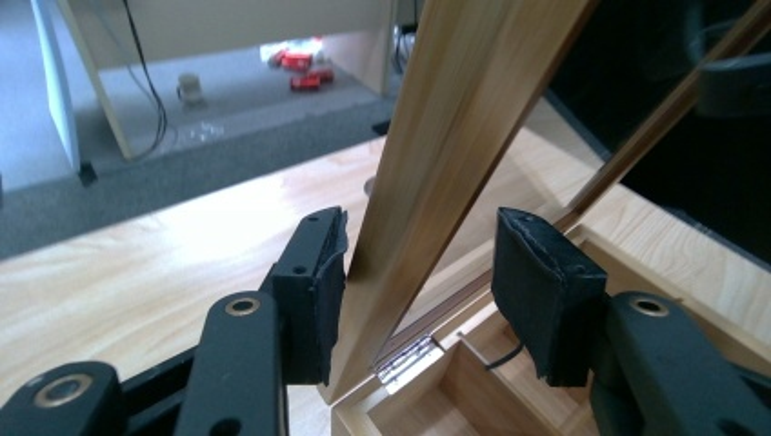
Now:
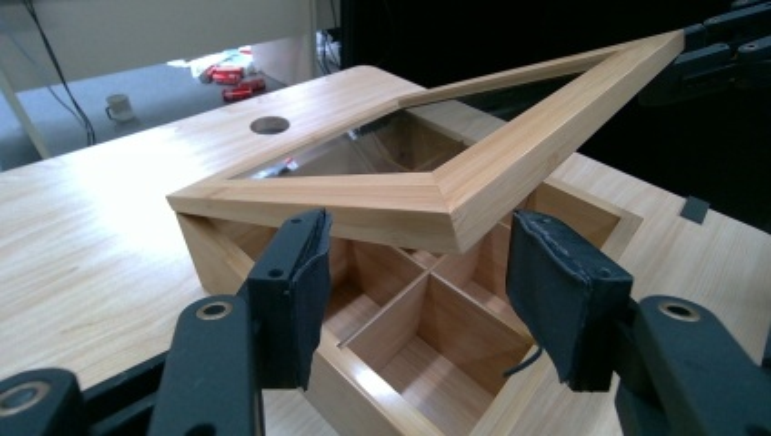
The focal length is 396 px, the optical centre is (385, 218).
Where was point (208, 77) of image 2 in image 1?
[276, 62]
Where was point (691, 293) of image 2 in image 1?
out of view
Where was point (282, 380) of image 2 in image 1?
on the gripper
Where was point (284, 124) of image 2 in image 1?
hidden
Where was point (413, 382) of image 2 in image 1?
out of view
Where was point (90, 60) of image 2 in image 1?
[169, 44]
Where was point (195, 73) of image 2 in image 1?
[264, 57]
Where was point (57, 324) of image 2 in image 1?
out of view
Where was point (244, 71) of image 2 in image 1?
[312, 59]
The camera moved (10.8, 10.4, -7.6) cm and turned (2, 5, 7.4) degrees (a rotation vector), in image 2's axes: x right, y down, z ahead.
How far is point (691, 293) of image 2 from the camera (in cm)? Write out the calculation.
Same point in image 1: out of view, so can't triangulate
Depth by eye: about 32.7 cm
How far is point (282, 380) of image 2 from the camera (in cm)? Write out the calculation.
Same point in image 1: it moves with the camera, so can't triangulate
Depth by eye: about 7.4 cm
